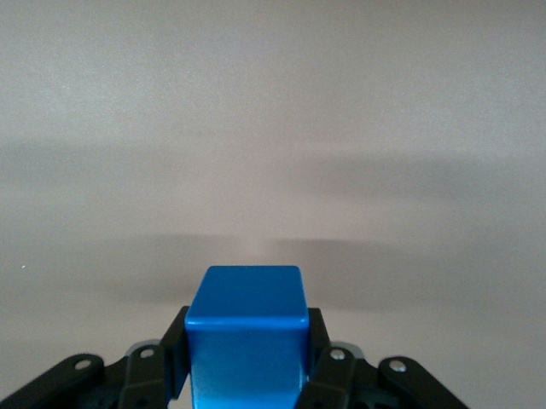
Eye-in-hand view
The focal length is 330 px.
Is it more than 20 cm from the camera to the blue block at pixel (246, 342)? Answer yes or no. No
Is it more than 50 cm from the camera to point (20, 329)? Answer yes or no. No
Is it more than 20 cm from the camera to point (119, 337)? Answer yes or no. Yes
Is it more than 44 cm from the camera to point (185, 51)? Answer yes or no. No
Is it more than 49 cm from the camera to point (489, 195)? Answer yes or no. No
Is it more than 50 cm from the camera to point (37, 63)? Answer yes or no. No
